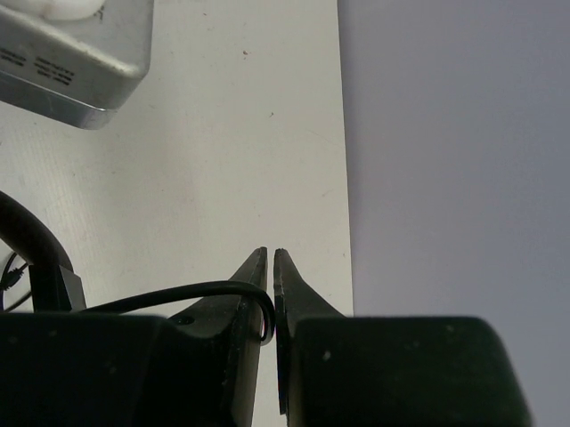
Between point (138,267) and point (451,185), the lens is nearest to point (138,267).
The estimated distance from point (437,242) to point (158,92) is forty-seven centimetres.
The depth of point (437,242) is fifty-seven centimetres.
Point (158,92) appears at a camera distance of forty-one centimetres.
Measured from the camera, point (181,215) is forty-four centimetres away.
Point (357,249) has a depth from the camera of sixty-nine centimetres.
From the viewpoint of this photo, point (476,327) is four centimetres away.
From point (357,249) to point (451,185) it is twenty-two centimetres.
